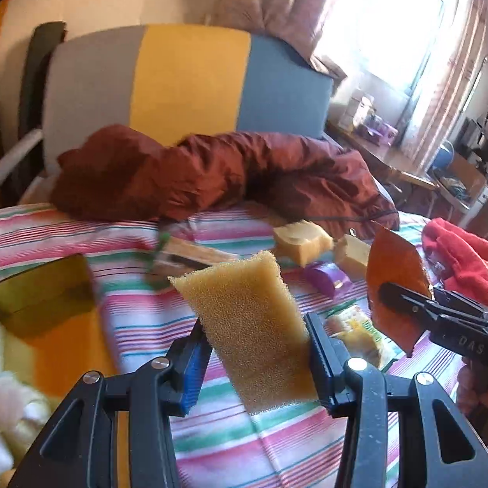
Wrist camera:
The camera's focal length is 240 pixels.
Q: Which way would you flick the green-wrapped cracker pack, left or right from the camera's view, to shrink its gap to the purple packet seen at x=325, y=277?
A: right
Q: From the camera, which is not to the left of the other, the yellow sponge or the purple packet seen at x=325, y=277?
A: the purple packet
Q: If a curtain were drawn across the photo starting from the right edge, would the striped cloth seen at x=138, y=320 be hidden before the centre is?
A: no
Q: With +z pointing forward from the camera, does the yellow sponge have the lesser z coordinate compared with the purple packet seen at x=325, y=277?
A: yes
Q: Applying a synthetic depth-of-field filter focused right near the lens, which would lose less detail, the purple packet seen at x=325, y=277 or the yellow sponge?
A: the yellow sponge
